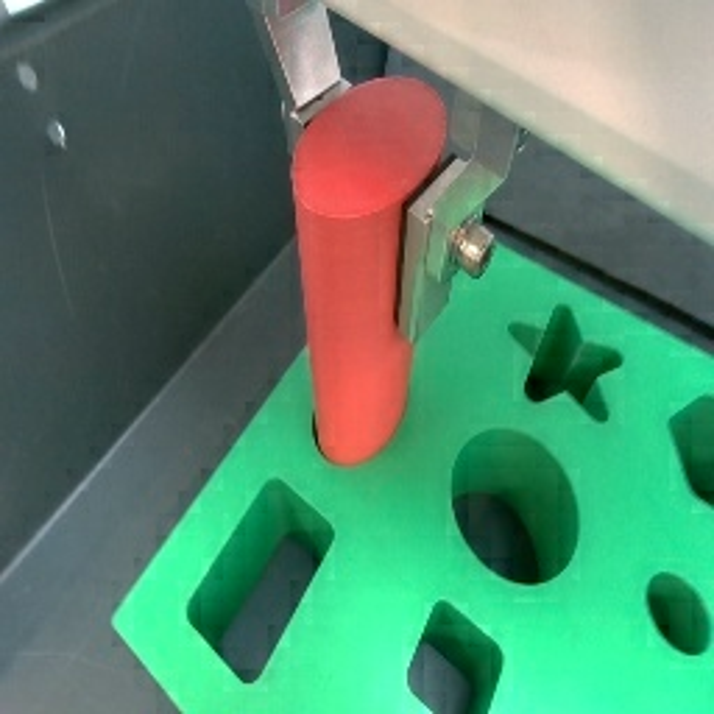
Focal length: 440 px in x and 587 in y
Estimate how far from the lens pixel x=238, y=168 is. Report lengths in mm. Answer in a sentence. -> Relative to the camera, pixel x=238, y=168 sits at a depth of 274 millimeters.
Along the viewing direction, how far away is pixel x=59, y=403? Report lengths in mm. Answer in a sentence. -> Seen from the camera, pixel x=59, y=403 lies at a depth of 217 millimeters.
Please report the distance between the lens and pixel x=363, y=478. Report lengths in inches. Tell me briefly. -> The camera is separated from pixel x=363, y=478 by 7.3 inches.
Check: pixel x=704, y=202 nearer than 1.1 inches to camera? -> No.
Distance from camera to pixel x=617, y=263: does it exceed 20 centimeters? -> Yes.
